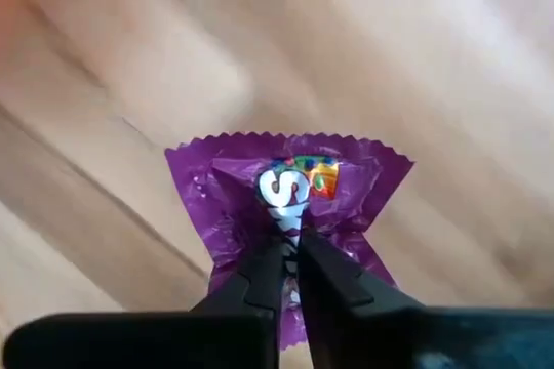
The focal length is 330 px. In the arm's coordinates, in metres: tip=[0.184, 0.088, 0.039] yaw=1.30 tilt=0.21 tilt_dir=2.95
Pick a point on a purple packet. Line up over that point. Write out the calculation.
Purple packet: at (283, 205)
Spot straight below the gripper: (283, 204)
Error right in the image ≈ -0.003 m
Error up in the image ≈ 0.014 m
Image right, in the arm's axes = (cos(yaw), sin(yaw)) = (cos(1.30), sin(1.30)) = (0.267, 0.964)
Image up, in the arm's axes = (-sin(yaw), cos(yaw)) = (-0.964, 0.267)
Move = error right · image right + error up · image up = -0.003 · (0.267, 0.964) + 0.014 · (-0.964, 0.267) = (-0.014, 0.001) m
New position = tip + move = (0.184, 0.088) + (-0.014, 0.001) = (0.170, 0.089) m
Distance to move = √((-0.014)² + 0.001²) = 0.014 m
Lined up before the move (within 0.02 m)? 0.014 < 0.02, so yes
